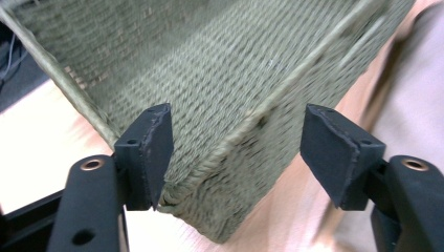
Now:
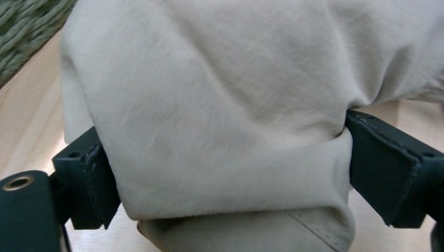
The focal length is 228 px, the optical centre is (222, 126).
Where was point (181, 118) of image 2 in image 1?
out of view
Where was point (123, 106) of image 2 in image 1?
out of view
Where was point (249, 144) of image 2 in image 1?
out of view
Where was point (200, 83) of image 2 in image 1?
out of view
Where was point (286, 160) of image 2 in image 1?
out of view
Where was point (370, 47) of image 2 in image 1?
out of view
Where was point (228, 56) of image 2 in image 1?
out of view
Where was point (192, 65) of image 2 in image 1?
out of view
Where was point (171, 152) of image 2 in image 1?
out of view
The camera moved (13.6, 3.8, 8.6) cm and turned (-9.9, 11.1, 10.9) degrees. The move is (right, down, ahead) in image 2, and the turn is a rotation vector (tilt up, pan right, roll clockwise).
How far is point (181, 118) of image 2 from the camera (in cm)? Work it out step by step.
Match in image 1: out of view, so can't triangulate
Depth: about 6.8 cm
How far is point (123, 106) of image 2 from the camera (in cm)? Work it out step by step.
Match in image 1: out of view, so can't triangulate
Depth: about 6.8 cm
